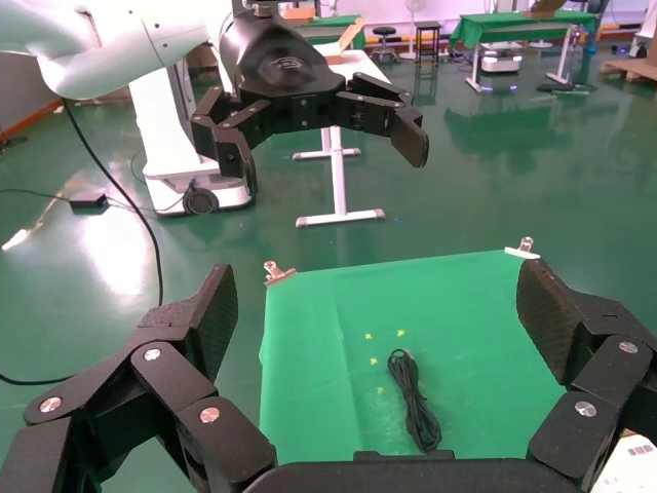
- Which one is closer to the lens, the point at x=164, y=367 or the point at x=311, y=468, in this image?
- The point at x=311, y=468 is nearer the lens.
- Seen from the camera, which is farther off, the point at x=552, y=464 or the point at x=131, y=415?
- It would be the point at x=131, y=415.
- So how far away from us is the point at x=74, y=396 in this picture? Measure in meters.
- Looks like 0.090 meters.
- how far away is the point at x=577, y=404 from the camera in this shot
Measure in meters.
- Maybe 0.079 meters.
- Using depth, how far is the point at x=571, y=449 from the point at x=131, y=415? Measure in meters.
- Roughly 0.085 meters in a straight line.
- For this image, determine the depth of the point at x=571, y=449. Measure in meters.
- Roughly 0.070 meters.
